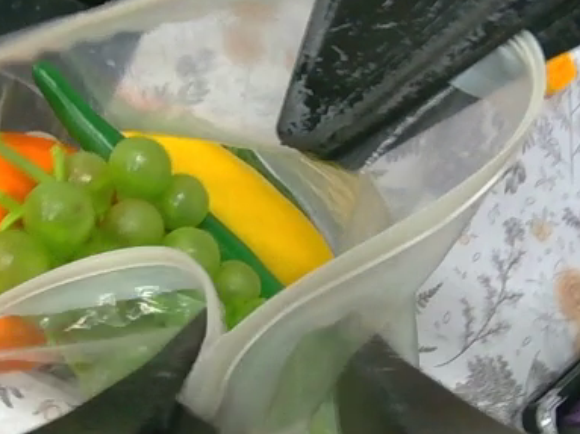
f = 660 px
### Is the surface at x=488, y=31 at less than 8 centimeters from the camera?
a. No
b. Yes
a.

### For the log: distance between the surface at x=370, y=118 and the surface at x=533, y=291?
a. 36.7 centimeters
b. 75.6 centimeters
a.

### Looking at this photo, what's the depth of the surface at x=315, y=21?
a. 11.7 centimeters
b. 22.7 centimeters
a.

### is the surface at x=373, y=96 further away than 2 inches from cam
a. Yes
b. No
a.

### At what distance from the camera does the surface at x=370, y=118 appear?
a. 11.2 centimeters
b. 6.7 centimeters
a.

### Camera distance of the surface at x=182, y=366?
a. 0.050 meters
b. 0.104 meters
b.

